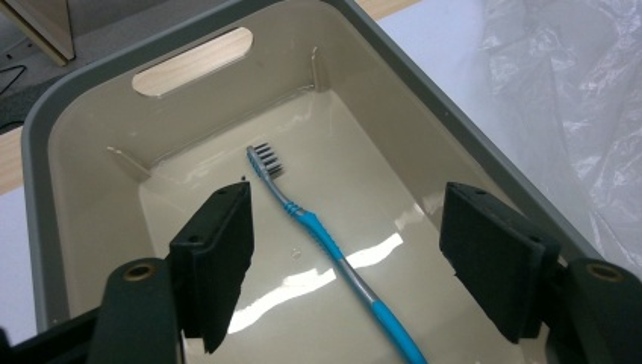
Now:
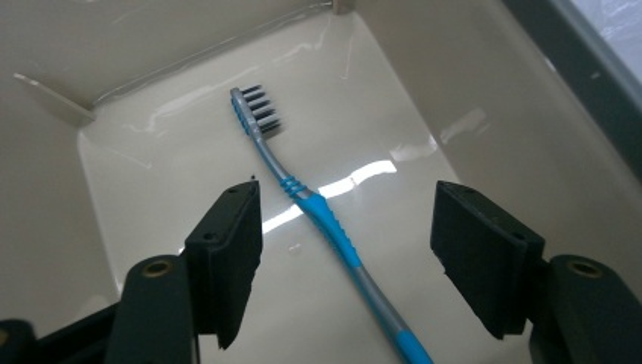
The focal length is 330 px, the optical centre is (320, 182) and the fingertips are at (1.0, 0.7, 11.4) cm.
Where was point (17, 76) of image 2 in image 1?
[109, 148]
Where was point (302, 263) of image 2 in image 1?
[300, 263]
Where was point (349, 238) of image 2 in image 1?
[334, 241]
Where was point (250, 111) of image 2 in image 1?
[260, 160]
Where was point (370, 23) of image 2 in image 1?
[342, 97]
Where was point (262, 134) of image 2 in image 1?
[270, 175]
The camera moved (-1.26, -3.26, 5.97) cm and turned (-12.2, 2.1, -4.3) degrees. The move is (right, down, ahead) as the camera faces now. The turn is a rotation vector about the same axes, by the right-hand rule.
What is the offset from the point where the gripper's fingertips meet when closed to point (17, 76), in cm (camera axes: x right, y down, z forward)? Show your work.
Same point in image 1: (109, 148)
Lens distortion: small
Corrected for the turn = (109, 148) rotated by (12.2, -2.1, 4.3) degrees = (86, 55)
Parallax in x = 86 - 17 = 69 px
Pixels from centre = 86 - 320 = -234 px
Depth = (focal length * move right - pixels from centre * move ahead) / parallax = (330 * (-1.26) - (-234) * 5.97) / 69 = (-415.8 - (-1396.98)) / 69 = 981.18 / 69 = 14.2 cm
Right of the camera ≈ -13.2 cm
Down from the camera ≈ -4.6 cm
Offset = (right, down, depth) - fingertips = (-13.2, -4.6, 14.2) - (1.0, 0.7, 11.4) = (-14.2, -5.3, 2.8) cm
Between the fingers? no
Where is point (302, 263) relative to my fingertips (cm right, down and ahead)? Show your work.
Same point in image 1: (300, 263)
Lens distortion: small
Corrected for the turn = (300, 263) rotated by (12.2, -2.1, 4.3) degrees = (285, 189)
Parallax in y = 189 - 263 = -74 px
Pixels from centre = 189 - 182 = 7 px
Depth = (focal length * move down - pixels from centre * move ahead) / parallax = (330 * (-3.26) - 7 * 5.97) / (-74) = (-1075.8 - 41.79) / (-74) = -1117.59 / (-74) = 15.1 cm
Right of the camera = (x - centre x) * depth / focal length = (302 - 320) * 15.1 / 330 = -0.8 cm
Down from the camera = (y - centre y) * depth / focal length = (263 - 182) * 15.1 / 330 = 3.7 cm
Offset = (right, down, depth) - fingertips = (-0.8, 3.7, 15.1) - (1.0, 0.7, 11.4) = (-1.8, 3.0, 3.7) cm
Between the fingers? no
